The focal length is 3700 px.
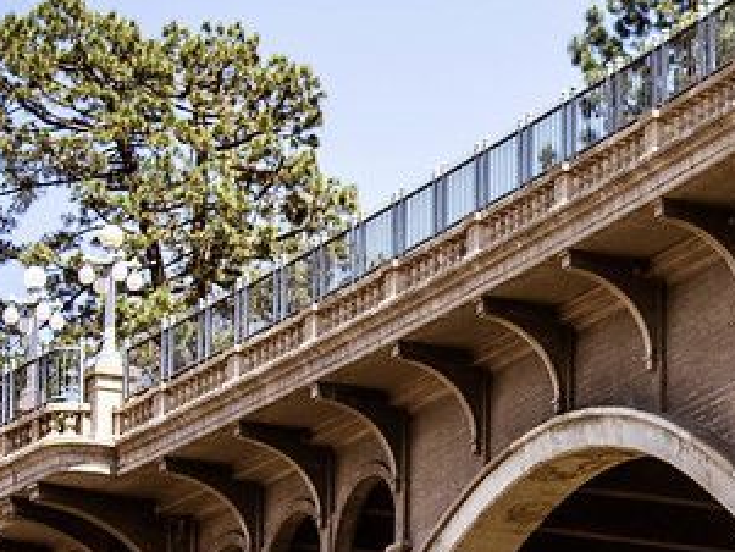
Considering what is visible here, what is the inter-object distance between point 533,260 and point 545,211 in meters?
0.59

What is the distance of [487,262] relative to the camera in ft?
140

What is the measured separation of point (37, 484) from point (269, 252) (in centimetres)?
2657

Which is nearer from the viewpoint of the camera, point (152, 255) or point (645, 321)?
point (645, 321)

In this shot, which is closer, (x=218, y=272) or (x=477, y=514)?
(x=477, y=514)

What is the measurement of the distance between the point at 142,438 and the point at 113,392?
1497 mm

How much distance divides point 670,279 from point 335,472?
30.5ft

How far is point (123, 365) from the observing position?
5316cm

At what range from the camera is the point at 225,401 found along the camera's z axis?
161ft

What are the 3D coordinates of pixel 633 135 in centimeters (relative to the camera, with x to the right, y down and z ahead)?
(286, -151, 3970)

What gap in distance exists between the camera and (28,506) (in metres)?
53.1

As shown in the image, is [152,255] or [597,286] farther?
[152,255]

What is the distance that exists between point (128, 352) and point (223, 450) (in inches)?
141

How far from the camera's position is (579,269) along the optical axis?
41.1 metres

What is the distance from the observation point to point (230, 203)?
77.8 m

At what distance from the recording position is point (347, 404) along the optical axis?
47.1m

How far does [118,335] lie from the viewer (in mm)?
76704

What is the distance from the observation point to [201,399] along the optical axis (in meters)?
49.7

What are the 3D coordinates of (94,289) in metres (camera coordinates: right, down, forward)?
(-5.85, 0.29, 79.75)

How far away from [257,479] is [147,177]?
28388 mm

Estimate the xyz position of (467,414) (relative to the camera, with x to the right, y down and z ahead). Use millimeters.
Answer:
(1234, 1702, 45612)
